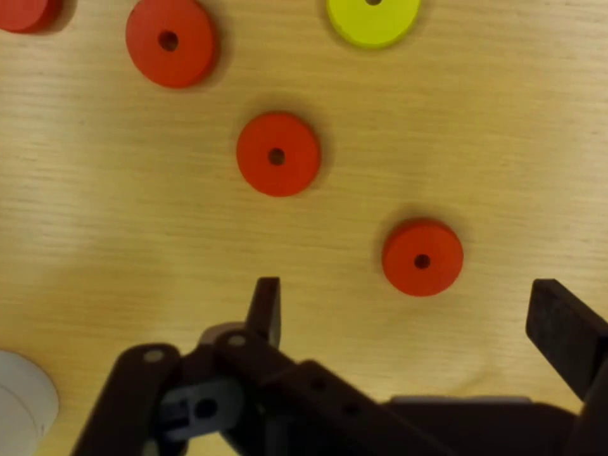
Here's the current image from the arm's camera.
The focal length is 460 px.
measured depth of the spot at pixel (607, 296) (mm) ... 221
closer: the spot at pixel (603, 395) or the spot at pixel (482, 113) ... spot at pixel (603, 395)
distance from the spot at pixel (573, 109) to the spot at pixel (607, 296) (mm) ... 94
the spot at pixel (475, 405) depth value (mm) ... 93
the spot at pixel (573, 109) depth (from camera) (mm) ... 194
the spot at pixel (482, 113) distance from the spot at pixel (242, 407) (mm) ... 155
